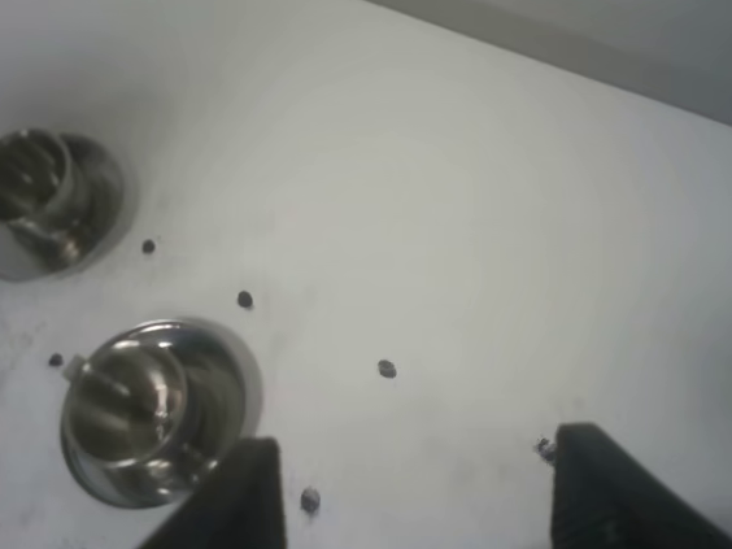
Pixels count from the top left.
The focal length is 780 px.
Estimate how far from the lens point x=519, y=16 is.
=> approx. 18.8 inches
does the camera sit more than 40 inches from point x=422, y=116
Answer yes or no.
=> no
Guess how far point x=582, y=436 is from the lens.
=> approx. 4.3 inches
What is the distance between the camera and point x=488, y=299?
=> approx. 15.5 inches
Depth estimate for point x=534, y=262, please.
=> approx. 15.6 inches
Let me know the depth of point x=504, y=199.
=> approx. 16.3 inches
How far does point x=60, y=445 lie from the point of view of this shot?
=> approx. 15.8 inches
